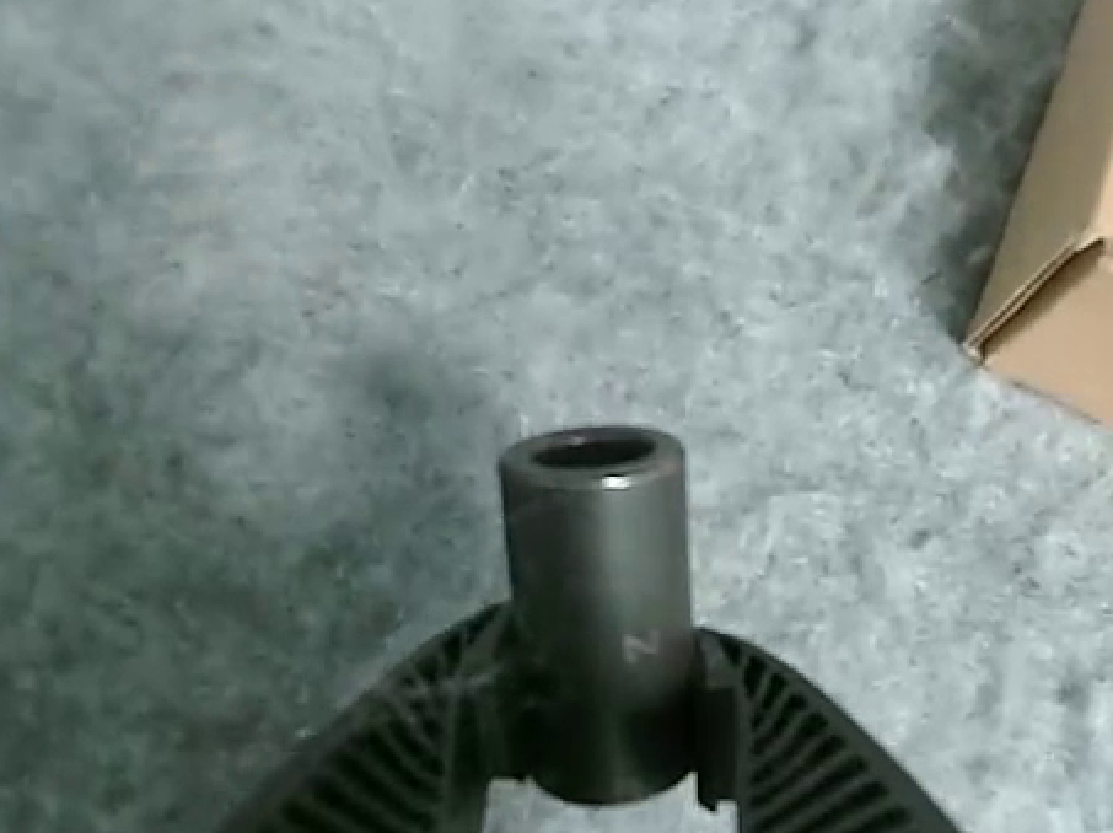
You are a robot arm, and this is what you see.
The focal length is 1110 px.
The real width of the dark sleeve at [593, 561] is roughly 0.7 in.
